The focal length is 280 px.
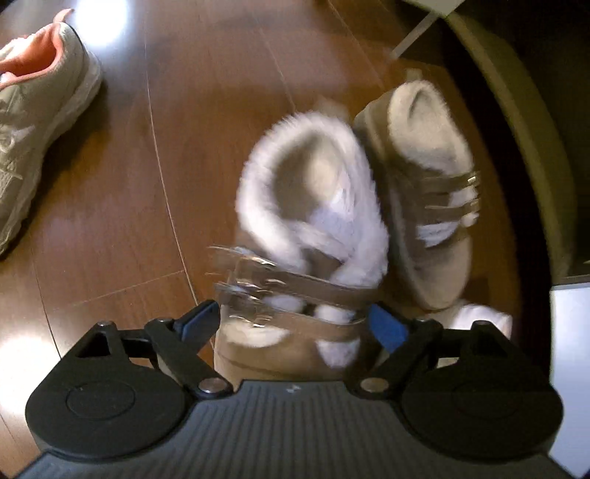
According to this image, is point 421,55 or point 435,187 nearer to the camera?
point 435,187

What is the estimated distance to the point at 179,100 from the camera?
0.786ft

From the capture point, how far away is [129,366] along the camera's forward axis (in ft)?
0.20

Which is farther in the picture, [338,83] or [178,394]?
[338,83]

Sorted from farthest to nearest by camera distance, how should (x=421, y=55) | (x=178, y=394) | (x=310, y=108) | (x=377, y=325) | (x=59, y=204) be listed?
(x=421, y=55)
(x=310, y=108)
(x=59, y=204)
(x=377, y=325)
(x=178, y=394)

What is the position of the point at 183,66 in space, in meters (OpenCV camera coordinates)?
(-0.125, -0.198, 0.248)

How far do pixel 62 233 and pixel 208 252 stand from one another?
145 mm

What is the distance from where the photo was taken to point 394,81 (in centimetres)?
33.7

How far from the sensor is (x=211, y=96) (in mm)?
250

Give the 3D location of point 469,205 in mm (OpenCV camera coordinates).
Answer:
(172, -35, 232)

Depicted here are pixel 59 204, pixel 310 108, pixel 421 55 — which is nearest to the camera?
pixel 59 204

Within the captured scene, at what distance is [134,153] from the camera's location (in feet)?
0.71

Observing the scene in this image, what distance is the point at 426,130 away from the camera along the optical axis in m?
0.22

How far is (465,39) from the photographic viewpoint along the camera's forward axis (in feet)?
0.72

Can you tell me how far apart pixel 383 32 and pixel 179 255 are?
0.48 meters

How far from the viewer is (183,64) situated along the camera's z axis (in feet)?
0.81

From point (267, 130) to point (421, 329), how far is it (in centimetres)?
23.5

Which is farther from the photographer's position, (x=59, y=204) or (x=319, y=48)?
(x=319, y=48)

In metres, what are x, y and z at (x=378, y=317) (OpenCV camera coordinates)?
(0.041, 0.037, 0.126)

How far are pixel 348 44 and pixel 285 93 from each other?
16.5cm

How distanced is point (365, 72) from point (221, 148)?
234mm

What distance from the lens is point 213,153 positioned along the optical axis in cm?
24.0

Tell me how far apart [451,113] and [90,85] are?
51.6 cm
